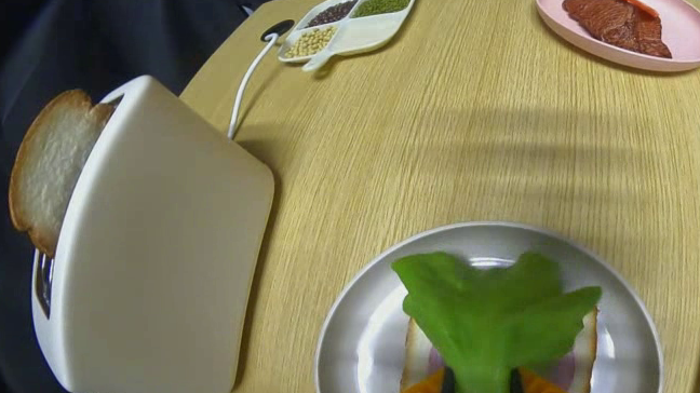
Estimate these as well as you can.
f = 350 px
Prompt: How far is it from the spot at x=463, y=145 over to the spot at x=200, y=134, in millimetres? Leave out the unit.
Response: 199

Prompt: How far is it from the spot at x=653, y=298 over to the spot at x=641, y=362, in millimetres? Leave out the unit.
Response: 56

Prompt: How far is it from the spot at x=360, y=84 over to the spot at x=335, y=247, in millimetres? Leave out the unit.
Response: 194

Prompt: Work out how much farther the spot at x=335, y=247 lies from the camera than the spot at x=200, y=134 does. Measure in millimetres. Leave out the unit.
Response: 41

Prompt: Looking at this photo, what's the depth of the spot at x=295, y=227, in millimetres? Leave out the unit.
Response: 295

